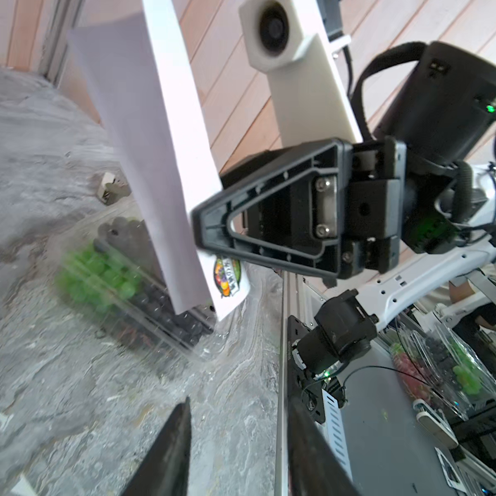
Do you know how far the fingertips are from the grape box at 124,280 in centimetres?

23.7 centimeters

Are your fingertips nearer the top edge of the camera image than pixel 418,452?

yes

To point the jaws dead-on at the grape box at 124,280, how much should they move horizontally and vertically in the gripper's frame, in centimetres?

12.1 centimeters to the left, 7.0 centimeters down

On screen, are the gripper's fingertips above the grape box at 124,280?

no

